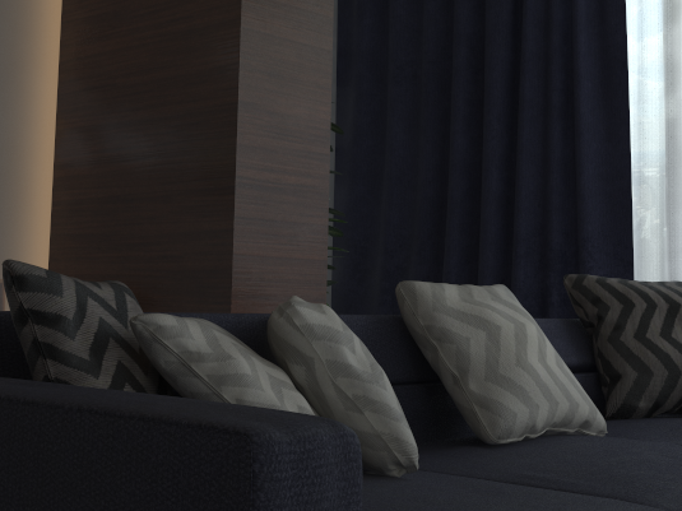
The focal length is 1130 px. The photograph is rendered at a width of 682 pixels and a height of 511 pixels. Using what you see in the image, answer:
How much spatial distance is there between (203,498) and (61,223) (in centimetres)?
321

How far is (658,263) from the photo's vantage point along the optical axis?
4549 mm

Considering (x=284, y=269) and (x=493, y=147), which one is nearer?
(x=284, y=269)

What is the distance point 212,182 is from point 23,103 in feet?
3.66

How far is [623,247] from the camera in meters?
4.55

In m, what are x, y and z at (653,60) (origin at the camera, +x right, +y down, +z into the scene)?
(1.29, -0.80, 4.58)

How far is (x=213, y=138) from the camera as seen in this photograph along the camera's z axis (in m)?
3.77

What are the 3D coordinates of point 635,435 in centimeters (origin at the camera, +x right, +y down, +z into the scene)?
(78, 47, 299)

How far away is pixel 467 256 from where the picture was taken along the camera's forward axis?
507cm

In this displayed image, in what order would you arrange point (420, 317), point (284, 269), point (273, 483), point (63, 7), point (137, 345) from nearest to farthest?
point (273, 483)
point (137, 345)
point (420, 317)
point (284, 269)
point (63, 7)

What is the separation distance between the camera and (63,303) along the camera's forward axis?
1812 mm

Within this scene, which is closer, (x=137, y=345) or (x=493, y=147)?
(x=137, y=345)

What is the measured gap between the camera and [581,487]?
213cm

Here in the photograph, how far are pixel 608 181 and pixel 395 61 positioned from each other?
1.27 meters

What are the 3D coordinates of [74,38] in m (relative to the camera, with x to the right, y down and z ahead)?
(-1.03, -0.84, 4.34)

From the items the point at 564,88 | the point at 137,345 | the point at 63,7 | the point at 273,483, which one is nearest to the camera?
the point at 273,483

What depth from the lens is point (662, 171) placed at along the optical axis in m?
4.56

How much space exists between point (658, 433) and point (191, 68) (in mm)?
1955

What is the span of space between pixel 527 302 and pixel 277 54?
5.47 feet

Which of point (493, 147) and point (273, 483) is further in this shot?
point (493, 147)

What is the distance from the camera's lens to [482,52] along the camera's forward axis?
509 cm

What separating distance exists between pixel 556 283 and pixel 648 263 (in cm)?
40

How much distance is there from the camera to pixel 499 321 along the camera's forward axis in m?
2.76
